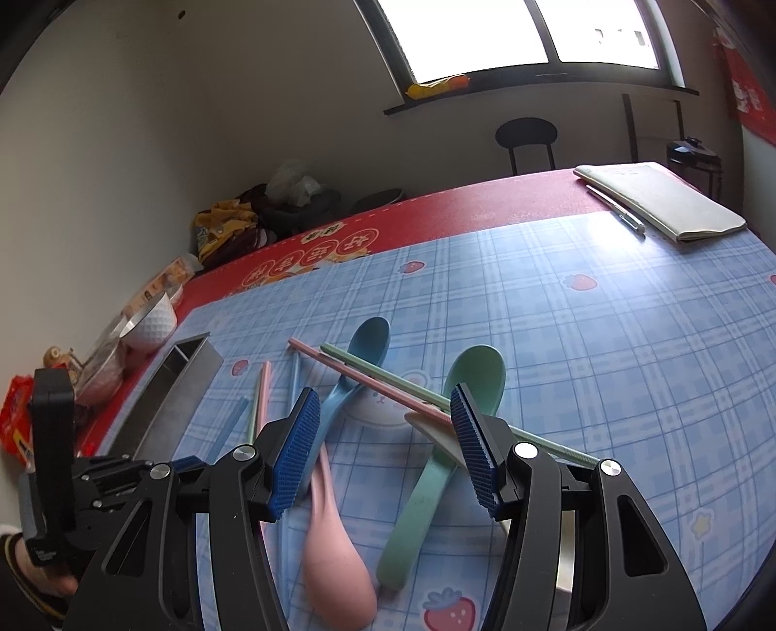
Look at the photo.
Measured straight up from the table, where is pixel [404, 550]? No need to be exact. Its height is 17 millimeters.
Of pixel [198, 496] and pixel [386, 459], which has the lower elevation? It's pixel [386, 459].
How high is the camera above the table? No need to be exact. The camera is at 159 millimeters.
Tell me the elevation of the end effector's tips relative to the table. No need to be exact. I'd estimate 56 millimeters.
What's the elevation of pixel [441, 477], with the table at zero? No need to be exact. It's 18 millimeters up.
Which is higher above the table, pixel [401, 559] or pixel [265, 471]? Pixel [265, 471] is higher.
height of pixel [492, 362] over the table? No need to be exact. Its height is 21 millimeters.
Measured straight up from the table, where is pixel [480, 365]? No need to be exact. It's 20 millimeters up.
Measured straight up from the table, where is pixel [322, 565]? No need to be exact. It's 20 millimeters up.
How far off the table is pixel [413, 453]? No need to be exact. Its height is 0 millimeters.
